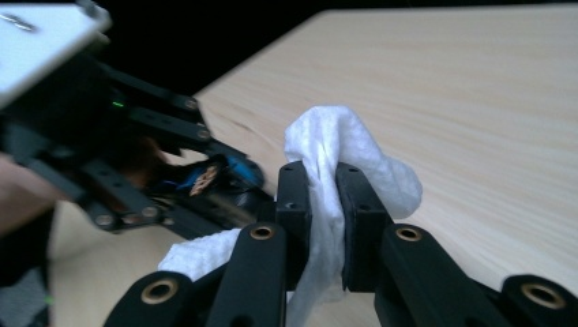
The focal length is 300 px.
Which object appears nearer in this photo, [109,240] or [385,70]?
[109,240]

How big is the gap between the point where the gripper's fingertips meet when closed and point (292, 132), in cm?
2.2

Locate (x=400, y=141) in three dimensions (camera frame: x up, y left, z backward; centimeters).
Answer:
(2.1, -10.2, -27.2)

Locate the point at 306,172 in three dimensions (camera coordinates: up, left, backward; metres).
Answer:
(-0.003, -0.006, -0.096)

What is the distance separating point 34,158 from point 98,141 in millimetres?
31

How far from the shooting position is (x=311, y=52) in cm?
49.3

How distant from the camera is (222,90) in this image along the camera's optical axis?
50.7 cm

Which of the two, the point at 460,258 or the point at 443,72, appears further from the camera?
the point at 443,72

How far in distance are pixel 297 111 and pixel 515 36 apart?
0.257 meters

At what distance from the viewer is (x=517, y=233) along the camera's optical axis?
18.0cm

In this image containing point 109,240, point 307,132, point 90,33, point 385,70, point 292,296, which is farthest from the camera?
point 385,70

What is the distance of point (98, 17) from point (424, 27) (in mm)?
416

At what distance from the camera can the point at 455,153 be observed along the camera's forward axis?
23.9 cm

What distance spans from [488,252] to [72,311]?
1.081 ft

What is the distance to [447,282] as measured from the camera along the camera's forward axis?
52 millimetres

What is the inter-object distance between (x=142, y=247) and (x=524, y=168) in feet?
1.081

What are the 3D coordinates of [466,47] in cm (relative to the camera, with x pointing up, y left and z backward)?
(13.7, -20.9, -34.6)

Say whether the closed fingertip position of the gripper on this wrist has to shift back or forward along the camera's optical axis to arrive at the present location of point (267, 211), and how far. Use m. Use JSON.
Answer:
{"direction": "back", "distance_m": 0.026}

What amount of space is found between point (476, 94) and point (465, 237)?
0.160 m

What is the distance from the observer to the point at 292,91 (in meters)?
0.413

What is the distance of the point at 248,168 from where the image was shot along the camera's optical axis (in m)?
0.164

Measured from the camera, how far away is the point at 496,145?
231 millimetres

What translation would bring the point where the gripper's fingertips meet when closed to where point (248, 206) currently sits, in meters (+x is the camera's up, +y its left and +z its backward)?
(-0.014, 0.027, -0.027)

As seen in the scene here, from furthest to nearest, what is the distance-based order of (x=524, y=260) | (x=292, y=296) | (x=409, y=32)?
1. (x=409, y=32)
2. (x=524, y=260)
3. (x=292, y=296)

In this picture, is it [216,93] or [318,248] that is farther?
[216,93]

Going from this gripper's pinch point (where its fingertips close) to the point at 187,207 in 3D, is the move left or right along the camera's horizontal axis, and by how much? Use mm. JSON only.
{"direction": "left", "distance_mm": 64}

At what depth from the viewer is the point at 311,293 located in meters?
0.083
